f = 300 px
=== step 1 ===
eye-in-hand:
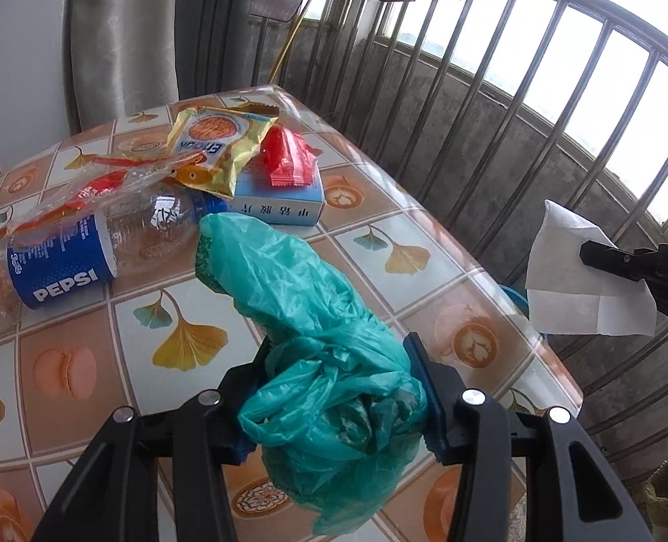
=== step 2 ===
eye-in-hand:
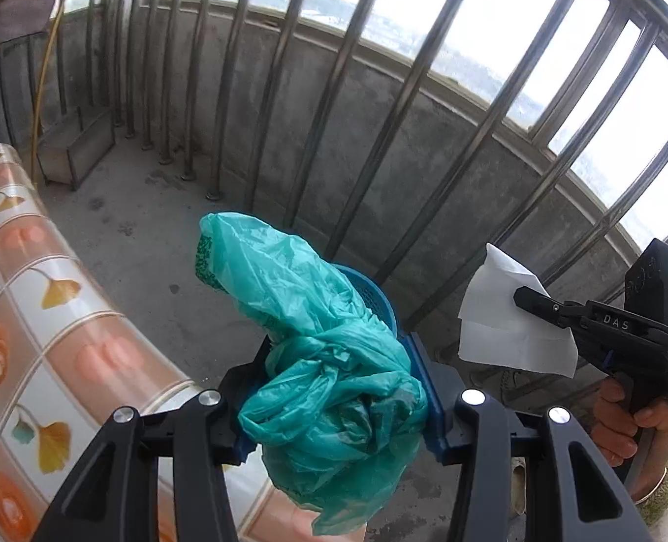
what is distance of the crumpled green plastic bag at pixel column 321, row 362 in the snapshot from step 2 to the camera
~3.3 inches.
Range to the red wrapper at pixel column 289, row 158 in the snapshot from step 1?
~9.7 inches.
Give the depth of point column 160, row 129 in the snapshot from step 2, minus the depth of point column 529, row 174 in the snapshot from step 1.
8.5 inches.
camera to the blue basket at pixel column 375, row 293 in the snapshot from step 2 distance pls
~25.0 inches.
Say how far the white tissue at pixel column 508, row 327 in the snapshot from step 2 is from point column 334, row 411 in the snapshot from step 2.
~8.0 inches.
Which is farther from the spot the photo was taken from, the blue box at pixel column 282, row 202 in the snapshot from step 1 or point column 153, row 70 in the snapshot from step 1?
Point column 153, row 70 in the snapshot from step 1.
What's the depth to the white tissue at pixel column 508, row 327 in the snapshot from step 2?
~8.7 inches.
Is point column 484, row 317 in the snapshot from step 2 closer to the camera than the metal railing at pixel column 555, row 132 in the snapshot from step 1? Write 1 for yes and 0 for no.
1
